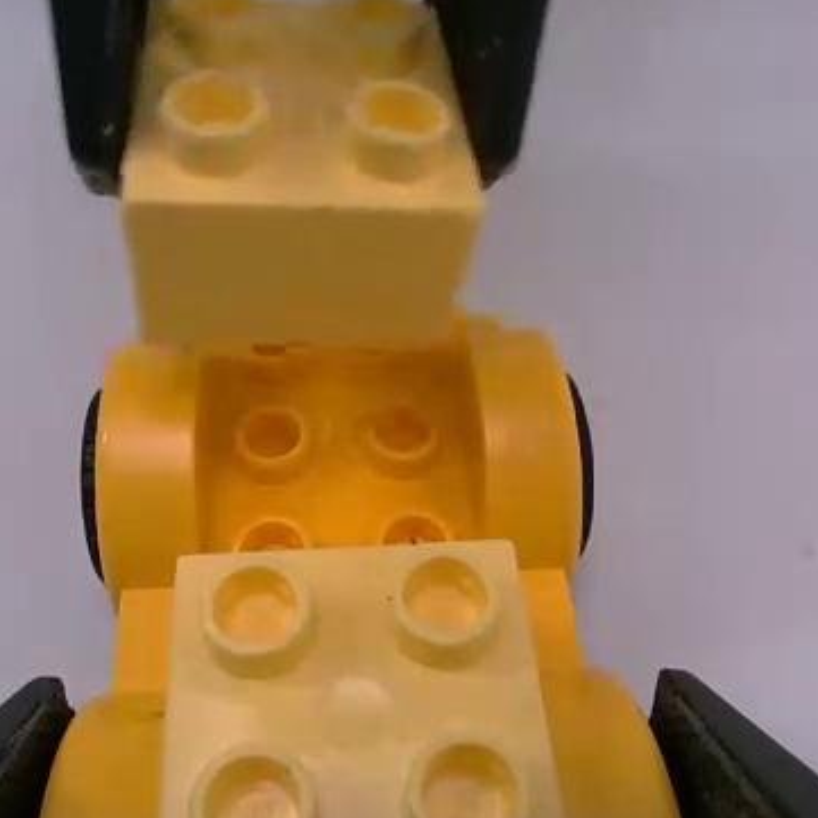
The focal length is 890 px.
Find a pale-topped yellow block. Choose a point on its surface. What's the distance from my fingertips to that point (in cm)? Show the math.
Where the fingertips would meet: at (367, 728), depth ≈ 9.5 cm
Pale-topped yellow block: at (361, 782), depth ≈ 6.9 cm
Forward = object depth − fingertip depth = 6.9 − 9.5 = -2.6 cm
Right of the fingertips ≈ -0.1 cm
Down from the fingertips ≈ -0.5 cm
Total distance = √(forward² + right² + down²) = √((-2.6)² + (-0.1)² + (-0.5)²) = 2.6 cm
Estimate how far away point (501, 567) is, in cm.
8.1
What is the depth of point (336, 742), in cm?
7.1
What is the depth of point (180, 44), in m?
0.088
